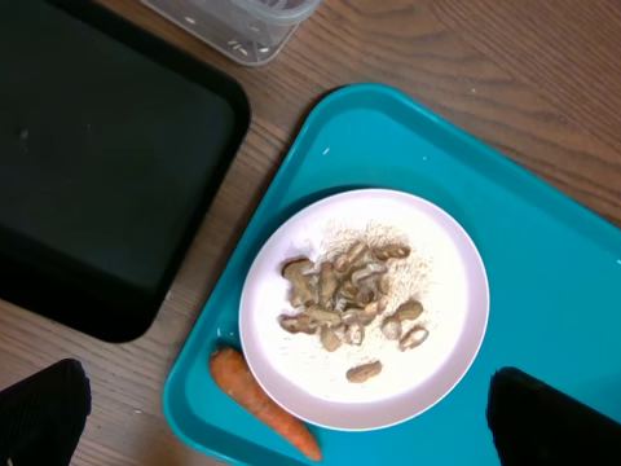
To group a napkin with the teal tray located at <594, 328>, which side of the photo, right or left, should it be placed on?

right

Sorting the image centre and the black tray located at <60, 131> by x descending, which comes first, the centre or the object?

the centre

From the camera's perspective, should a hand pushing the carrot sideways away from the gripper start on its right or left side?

right

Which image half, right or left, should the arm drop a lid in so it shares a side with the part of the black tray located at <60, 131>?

left

